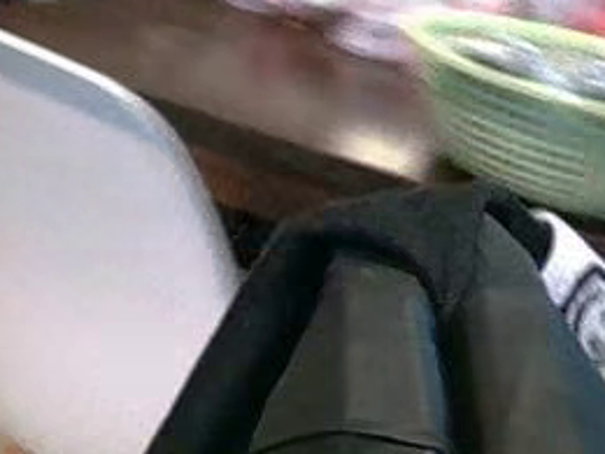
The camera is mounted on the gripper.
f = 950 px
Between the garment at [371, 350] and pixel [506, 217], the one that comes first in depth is the garment at [371, 350].
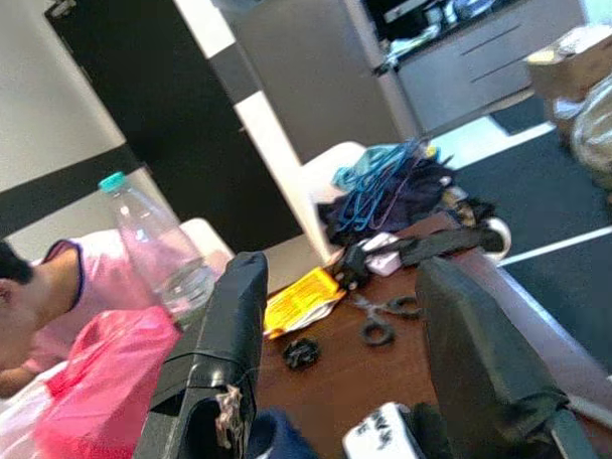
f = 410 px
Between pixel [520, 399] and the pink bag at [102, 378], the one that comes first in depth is pixel [520, 399].
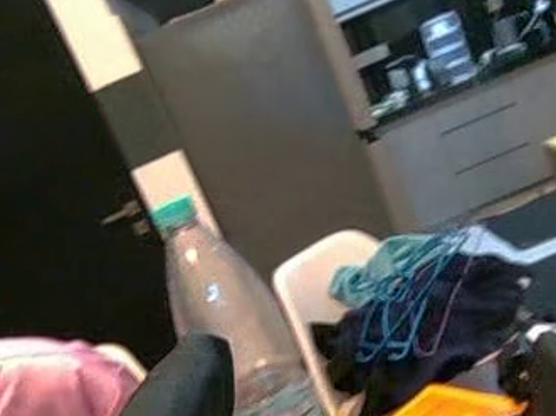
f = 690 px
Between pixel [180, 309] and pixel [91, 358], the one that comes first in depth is pixel [180, 309].
